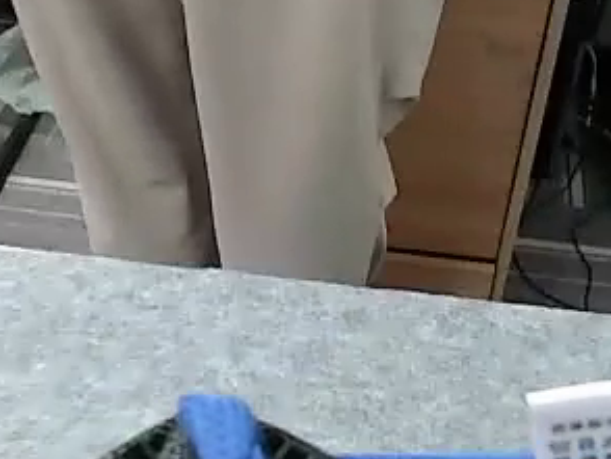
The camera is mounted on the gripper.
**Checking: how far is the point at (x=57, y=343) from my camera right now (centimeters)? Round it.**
44

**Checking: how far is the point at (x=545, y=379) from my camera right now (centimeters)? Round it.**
40

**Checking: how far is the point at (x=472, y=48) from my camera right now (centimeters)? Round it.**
109

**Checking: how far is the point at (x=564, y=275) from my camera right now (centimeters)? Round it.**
138

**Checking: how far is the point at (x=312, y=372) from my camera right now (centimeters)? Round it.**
41

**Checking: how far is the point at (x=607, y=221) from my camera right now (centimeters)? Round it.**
147

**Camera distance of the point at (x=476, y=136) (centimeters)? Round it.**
115

